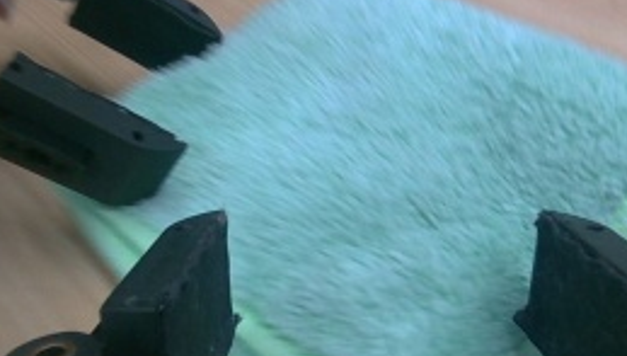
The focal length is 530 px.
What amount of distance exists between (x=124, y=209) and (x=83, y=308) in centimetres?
3.3

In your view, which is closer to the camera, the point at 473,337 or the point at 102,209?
the point at 473,337

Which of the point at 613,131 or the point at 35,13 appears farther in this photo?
the point at 35,13

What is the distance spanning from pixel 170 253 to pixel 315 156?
0.193 ft

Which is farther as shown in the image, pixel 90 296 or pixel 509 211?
pixel 90 296

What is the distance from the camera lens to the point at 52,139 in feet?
0.380

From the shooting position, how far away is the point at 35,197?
16.4 cm

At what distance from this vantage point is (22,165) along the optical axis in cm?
12.1

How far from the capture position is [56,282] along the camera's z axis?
0.142m

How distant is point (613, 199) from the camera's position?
0.320 ft

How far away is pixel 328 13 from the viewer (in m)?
0.169

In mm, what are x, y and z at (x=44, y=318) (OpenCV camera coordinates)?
(-69, 36, 135)

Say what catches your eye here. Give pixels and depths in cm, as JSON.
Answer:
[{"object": "towel", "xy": [429, 192], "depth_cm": 11.1}]

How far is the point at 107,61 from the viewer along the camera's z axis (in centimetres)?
20.9

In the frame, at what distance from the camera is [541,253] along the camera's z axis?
0.278ft

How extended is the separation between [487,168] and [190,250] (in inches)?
2.67

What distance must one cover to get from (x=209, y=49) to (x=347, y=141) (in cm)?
6.1

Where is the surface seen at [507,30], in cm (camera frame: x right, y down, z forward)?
(5.1, -3.8, 13.8)
